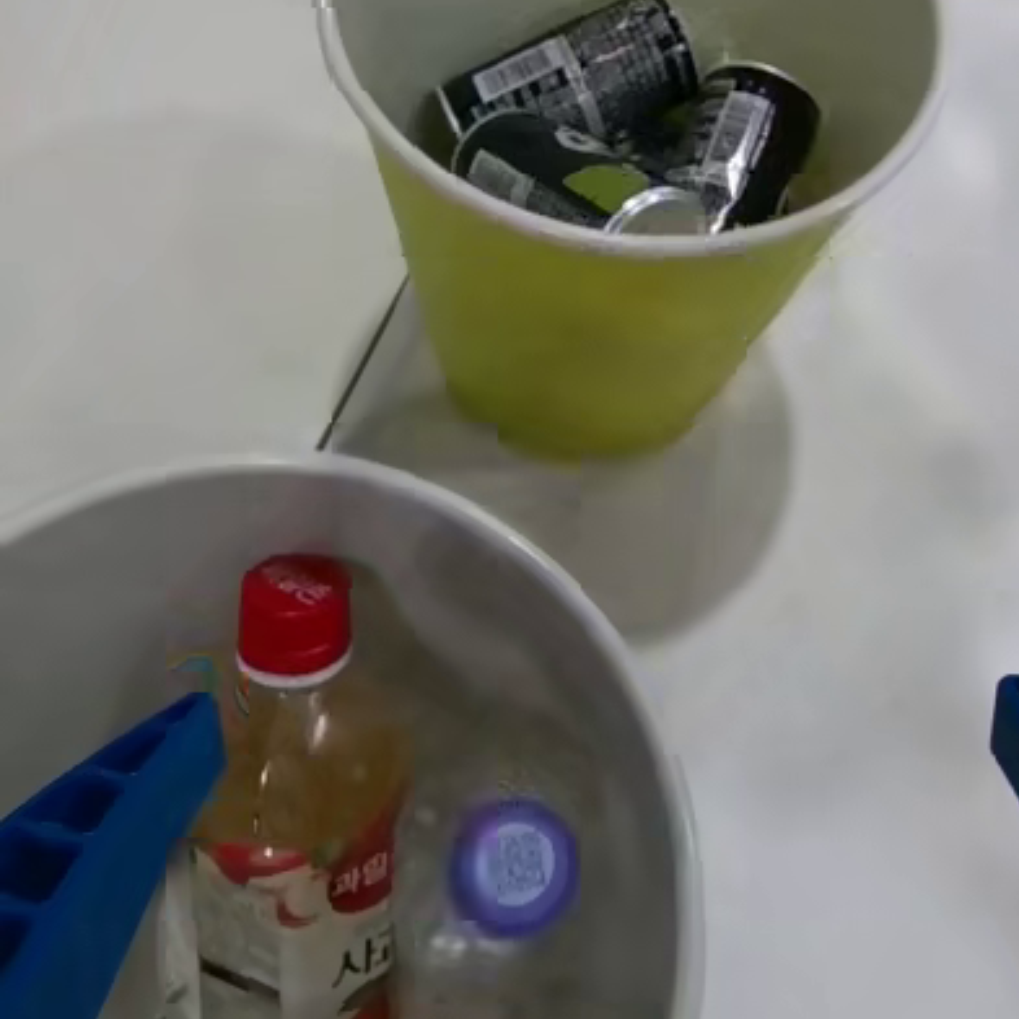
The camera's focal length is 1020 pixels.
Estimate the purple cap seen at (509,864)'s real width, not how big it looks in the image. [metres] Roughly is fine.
About 0.03 m.
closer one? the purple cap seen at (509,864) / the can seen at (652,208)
The purple cap.
